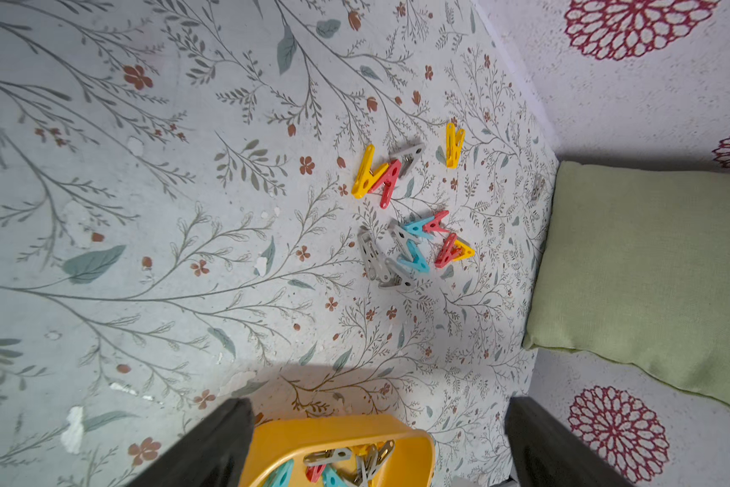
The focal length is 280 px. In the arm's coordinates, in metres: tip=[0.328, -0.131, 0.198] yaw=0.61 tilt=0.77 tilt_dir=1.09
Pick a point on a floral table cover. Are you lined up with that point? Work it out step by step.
Floral table cover: at (193, 119)
Where the gripper would land if lowered straight down: (237, 289)
Error right in the image ≈ -0.021 m
Error up in the image ≈ 0.126 m
Image right, in the arm's axes = (cos(yaw), sin(yaw)) = (cos(0.61), sin(0.61)) = (0.820, 0.573)
Image up, in the arm's axes = (-sin(yaw), cos(yaw)) = (-0.573, 0.820)
Move = error right · image right + error up · image up = -0.021 · (0.820, 0.573) + 0.126 · (-0.573, 0.820) = (-0.089, 0.091) m
New position = tip + move = (0.328, -0.131) + (-0.089, 0.091) = (0.239, -0.040) m
Distance to move = √((-0.089)² + 0.091²) = 0.127 m
Lined up (within 0.02 m)? 0.127 ≥ 0.02, so no
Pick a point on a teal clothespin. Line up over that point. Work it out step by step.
Teal clothespin: at (277, 480)
Where the gripper would land if lowered straight down: (237, 289)
Error right in the image ≈ 0.016 m
Error up in the image ≈ -0.171 m
Image right, in the arm's axes = (cos(yaw), sin(yaw)) = (cos(0.61), sin(0.61)) = (0.820, 0.573)
Image up, in the arm's axes = (-sin(yaw), cos(yaw)) = (-0.573, 0.820)
Move = error right · image right + error up · image up = 0.016 · (0.820, 0.573) + (-0.171) · (-0.573, 0.820) = (0.111, -0.131) m
New position = tip + move = (0.328, -0.131) + (0.111, -0.131) = (0.439, -0.262) m
Distance to move = √(0.111² + (-0.131)²) = 0.172 m
Lined up to begin with (within 0.02 m)? 0.172 ≥ 0.02, so no
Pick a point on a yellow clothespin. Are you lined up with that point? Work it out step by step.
Yellow clothespin: at (453, 138)
Where the gripper would land if lowered straight down: (237, 289)
Error right in the image ≈ 0.281 m
Error up in the image ≈ 0.152 m
Image right, in the arm's axes = (cos(yaw), sin(yaw)) = (cos(0.61), sin(0.61)) = (0.820, 0.573)
Image up, in the arm's axes = (-sin(yaw), cos(yaw)) = (-0.573, 0.820)
Move = error right · image right + error up · image up = 0.281 · (0.820, 0.573) + 0.152 · (-0.573, 0.820) = (0.143, 0.286) m
New position = tip + move = (0.328, -0.131) + (0.143, 0.286) = (0.471, 0.155) m
Distance to move = √(0.143² + 0.286²) = 0.320 m
Lined up (within 0.02 m)? 0.320 ≥ 0.02, so no
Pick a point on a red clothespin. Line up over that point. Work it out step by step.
Red clothespin: at (390, 177)
Where the gripper would land if lowered straight down: (237, 289)
Error right in the image ≈ 0.164 m
Error up in the image ≈ 0.097 m
Image right, in the arm's axes = (cos(yaw), sin(yaw)) = (cos(0.61), sin(0.61)) = (0.820, 0.573)
Image up, in the arm's axes = (-sin(yaw), cos(yaw)) = (-0.573, 0.820)
Move = error right · image right + error up · image up = 0.164 · (0.820, 0.573) + 0.097 · (-0.573, 0.820) = (0.079, 0.174) m
New position = tip + move = (0.328, -0.131) + (0.079, 0.174) = (0.407, 0.043) m
Distance to move = √(0.079² + 0.174²) = 0.191 m
Lined up to begin with (within 0.02 m)? 0.191 ≥ 0.02, so no
